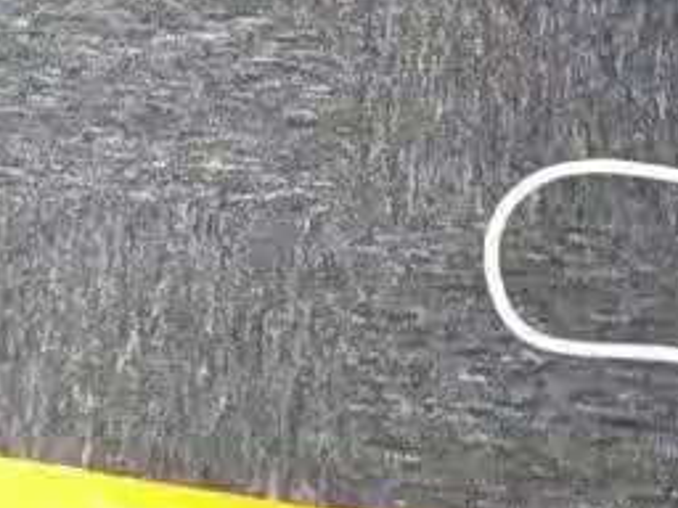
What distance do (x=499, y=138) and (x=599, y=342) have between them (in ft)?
0.41

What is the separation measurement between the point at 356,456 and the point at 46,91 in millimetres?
303

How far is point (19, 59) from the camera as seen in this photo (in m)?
0.73

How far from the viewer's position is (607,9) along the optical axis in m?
0.65

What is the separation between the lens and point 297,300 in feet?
2.21

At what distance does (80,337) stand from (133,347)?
3.6 centimetres

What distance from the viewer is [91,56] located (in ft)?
2.35

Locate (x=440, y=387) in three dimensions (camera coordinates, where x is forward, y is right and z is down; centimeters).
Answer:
(65.4, 5.4, 7.4)

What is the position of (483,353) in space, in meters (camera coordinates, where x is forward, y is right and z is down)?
(0.651, 0.077, 0.054)

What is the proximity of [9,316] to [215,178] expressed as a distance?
0.16 m

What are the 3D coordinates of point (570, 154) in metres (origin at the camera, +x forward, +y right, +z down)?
(0.648, 0.125, -0.056)

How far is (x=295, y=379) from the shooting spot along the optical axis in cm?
67.2

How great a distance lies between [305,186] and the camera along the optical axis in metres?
0.68

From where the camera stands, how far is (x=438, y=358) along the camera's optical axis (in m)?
0.66

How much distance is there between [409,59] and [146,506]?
309 mm

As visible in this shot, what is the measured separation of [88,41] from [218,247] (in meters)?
0.16

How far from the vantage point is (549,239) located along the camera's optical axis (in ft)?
2.12

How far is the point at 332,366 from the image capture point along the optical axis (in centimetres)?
66.8
